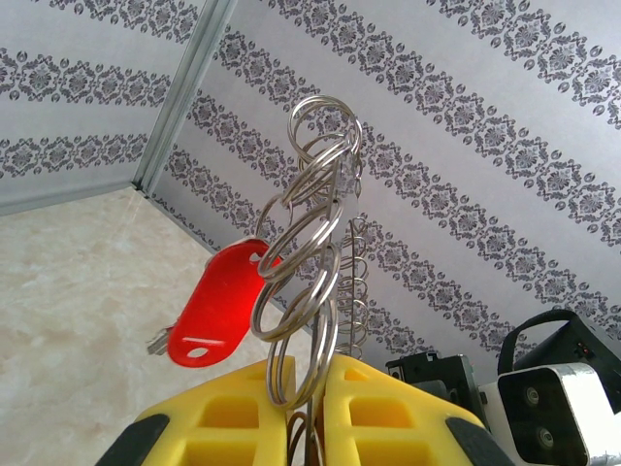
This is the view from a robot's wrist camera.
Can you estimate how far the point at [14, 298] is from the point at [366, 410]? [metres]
0.563

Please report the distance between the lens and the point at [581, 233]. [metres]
0.603

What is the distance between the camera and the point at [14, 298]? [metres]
0.482

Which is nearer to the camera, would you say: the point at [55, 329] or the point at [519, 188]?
point at [55, 329]

